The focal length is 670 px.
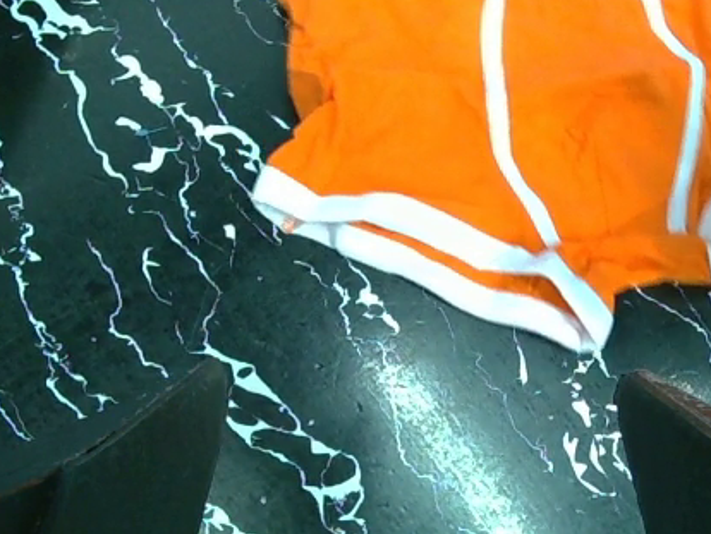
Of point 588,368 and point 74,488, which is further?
point 588,368

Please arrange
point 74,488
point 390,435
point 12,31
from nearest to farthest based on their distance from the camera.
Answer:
point 74,488 → point 390,435 → point 12,31

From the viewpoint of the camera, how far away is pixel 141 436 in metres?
0.107

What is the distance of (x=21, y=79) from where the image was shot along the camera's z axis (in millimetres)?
325

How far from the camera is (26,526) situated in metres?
0.079

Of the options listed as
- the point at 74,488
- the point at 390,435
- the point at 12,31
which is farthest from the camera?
the point at 12,31

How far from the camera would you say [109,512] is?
0.097m

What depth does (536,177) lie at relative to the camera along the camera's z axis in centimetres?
33.5

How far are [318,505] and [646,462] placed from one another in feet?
0.663

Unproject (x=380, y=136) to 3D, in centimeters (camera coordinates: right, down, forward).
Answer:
(1.2, -6.2, 32.1)

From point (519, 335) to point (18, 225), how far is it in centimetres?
23.4

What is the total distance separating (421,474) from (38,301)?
186mm

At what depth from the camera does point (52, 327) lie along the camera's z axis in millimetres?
303

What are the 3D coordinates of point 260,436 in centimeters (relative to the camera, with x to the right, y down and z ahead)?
(-4.2, 7.6, 30.3)

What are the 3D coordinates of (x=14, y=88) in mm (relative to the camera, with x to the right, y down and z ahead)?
(-152, -80, 324)

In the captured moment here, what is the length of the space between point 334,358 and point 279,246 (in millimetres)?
58

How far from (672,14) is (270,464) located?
12.63 inches

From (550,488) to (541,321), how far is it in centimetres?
8.1

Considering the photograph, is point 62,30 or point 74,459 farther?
point 62,30

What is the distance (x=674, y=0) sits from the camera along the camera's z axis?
36.5cm

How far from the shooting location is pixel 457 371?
0.319 m

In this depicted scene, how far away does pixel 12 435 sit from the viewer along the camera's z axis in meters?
0.292
